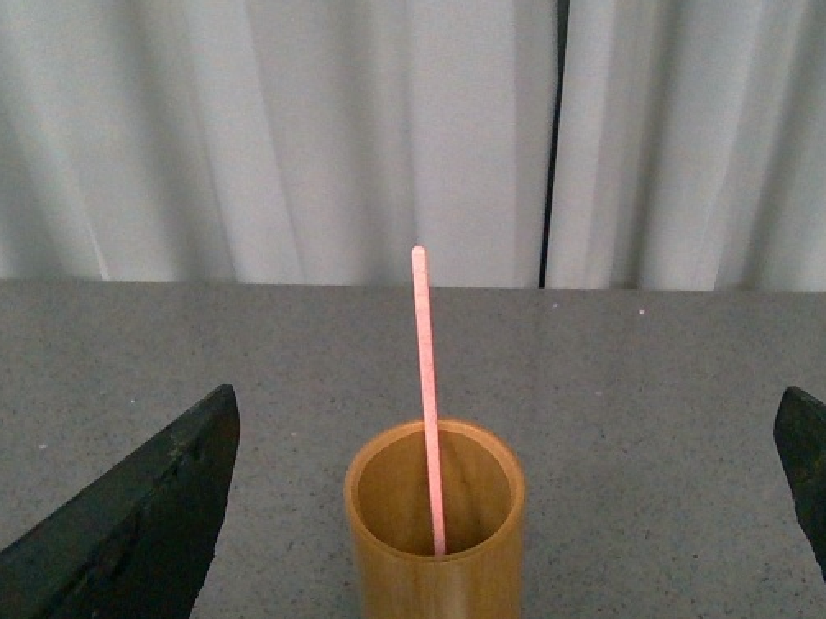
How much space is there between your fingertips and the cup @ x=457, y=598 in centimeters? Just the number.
19.9
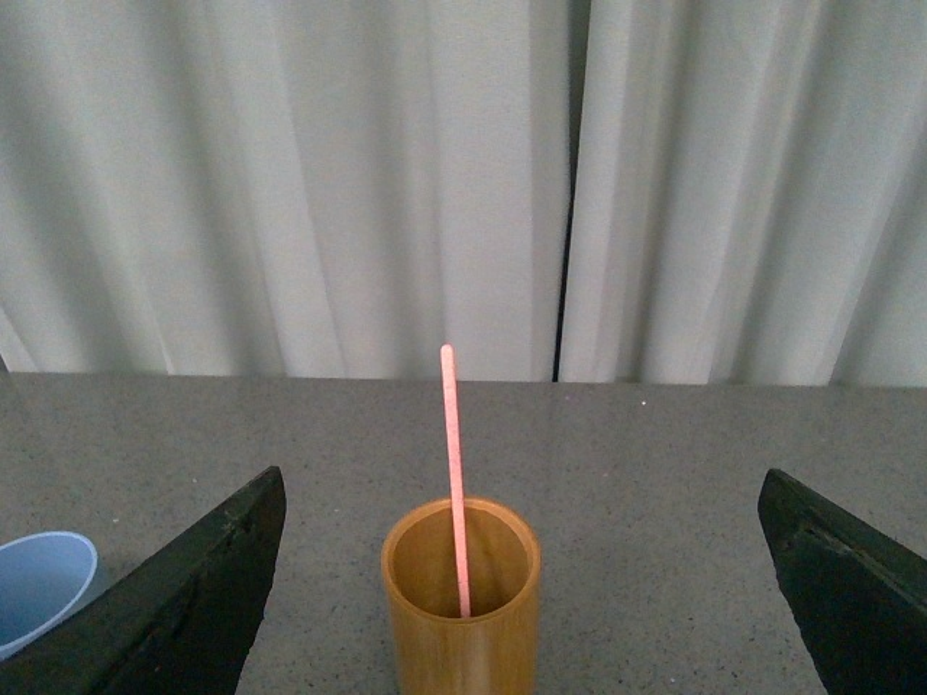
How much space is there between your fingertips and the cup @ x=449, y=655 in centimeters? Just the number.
19.9
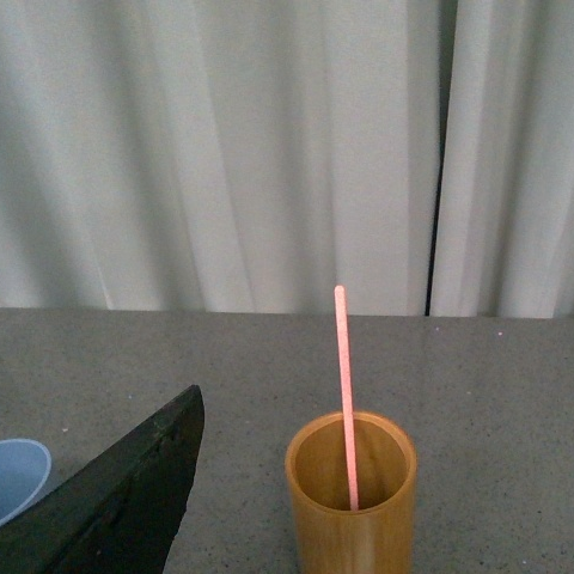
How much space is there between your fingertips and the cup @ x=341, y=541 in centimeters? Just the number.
19.9
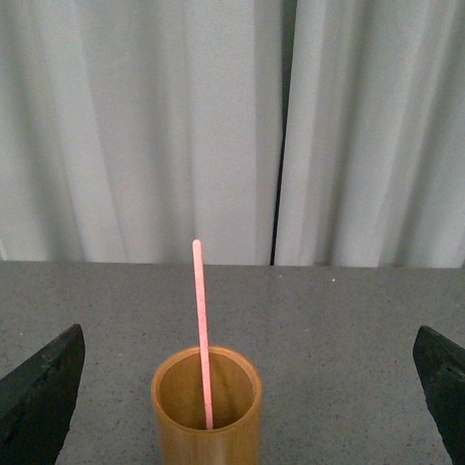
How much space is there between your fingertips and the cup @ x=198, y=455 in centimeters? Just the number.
19.9
